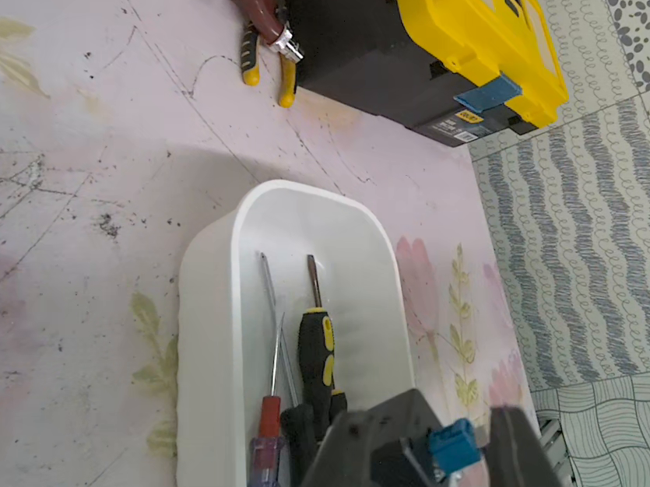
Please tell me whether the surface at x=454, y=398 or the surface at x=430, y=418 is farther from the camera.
Probably the surface at x=454, y=398.
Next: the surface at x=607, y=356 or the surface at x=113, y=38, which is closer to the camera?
The nearer one is the surface at x=113, y=38.
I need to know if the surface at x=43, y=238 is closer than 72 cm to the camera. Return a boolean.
true
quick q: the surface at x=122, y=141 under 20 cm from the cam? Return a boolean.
false
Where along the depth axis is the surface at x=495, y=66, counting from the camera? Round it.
Looks like 48 cm.
